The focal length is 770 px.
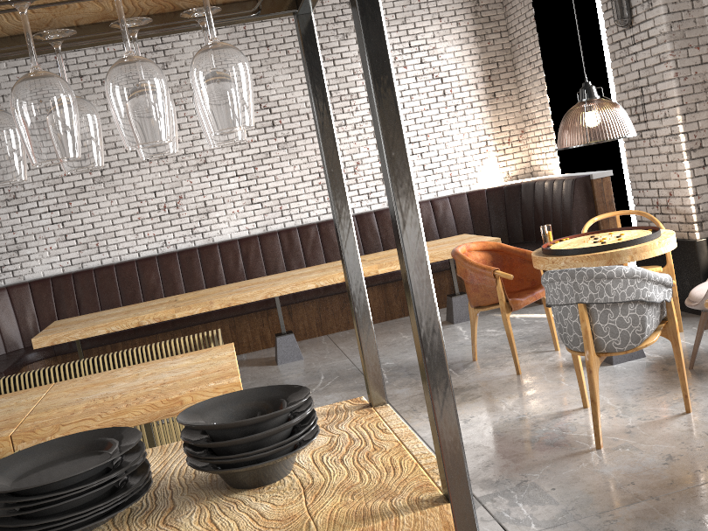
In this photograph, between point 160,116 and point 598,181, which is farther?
point 598,181

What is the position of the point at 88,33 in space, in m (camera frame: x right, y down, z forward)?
(-0.51, -0.45, 1.49)

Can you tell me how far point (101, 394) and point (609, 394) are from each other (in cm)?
288

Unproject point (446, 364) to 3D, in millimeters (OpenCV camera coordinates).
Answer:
(142, 152, 1197)

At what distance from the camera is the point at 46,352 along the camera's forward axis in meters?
7.54

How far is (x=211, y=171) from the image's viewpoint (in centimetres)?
870

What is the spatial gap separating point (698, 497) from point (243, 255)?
5.84 meters

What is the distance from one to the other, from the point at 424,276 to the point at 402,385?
4.60 metres

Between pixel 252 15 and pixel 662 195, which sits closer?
pixel 252 15

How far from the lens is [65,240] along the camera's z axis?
8.47 metres

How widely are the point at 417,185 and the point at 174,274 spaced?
3.00 metres

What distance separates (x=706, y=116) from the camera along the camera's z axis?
19.2ft

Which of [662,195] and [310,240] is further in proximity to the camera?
[310,240]

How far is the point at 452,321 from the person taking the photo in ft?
24.4

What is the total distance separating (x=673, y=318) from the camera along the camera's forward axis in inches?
159

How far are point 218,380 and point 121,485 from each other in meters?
2.15

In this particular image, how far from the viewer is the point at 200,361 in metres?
4.12

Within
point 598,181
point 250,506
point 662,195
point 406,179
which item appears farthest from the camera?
point 598,181

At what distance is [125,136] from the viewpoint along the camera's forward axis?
123 centimetres

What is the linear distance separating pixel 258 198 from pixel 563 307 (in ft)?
17.6

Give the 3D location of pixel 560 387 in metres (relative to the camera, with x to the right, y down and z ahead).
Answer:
(1.31, 0.77, 4.95)

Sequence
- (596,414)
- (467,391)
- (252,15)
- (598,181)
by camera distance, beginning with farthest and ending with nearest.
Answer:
1. (598,181)
2. (467,391)
3. (596,414)
4. (252,15)

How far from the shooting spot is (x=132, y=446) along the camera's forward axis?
1.41m
